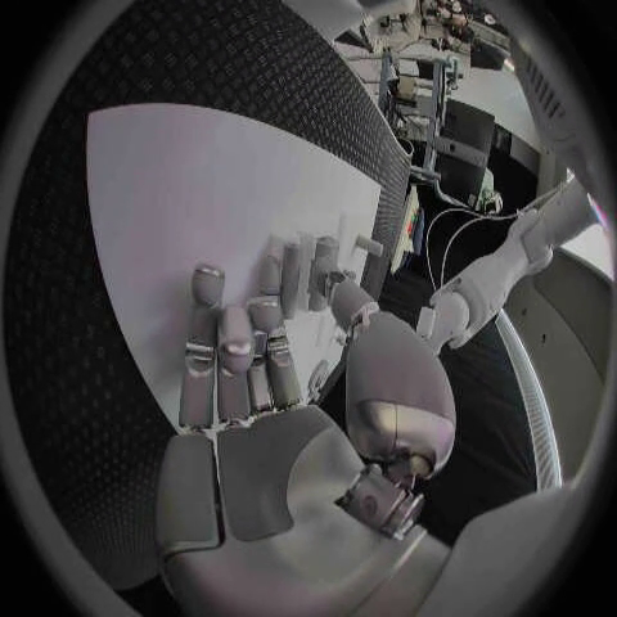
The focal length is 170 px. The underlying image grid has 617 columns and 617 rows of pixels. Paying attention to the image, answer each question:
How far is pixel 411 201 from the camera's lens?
1052 mm

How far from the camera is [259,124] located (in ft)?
0.276

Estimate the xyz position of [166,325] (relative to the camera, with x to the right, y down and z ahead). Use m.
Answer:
(-0.083, 0.009, 0.085)

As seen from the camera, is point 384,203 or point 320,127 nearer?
point 320,127

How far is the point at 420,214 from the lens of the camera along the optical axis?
128.3 cm

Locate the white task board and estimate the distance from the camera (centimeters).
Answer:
(194, 193), 7.4 centimeters

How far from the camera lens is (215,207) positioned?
86 mm

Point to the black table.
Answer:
(52, 323)

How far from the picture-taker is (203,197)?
0.079 m

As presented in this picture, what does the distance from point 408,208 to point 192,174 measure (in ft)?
4.550

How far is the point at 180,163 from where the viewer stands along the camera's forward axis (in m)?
0.062

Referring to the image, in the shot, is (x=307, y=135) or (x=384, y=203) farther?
(x=384, y=203)

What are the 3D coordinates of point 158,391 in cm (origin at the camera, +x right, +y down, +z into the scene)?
(-10.1, 4.7, 9.0)

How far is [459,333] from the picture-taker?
0.264 m

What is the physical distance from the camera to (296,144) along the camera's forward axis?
11.2cm

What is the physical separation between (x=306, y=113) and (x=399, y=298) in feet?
6.428

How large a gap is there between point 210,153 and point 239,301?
0.083 meters

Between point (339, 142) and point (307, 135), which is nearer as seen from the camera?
point (307, 135)

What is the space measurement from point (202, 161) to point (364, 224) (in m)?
0.254
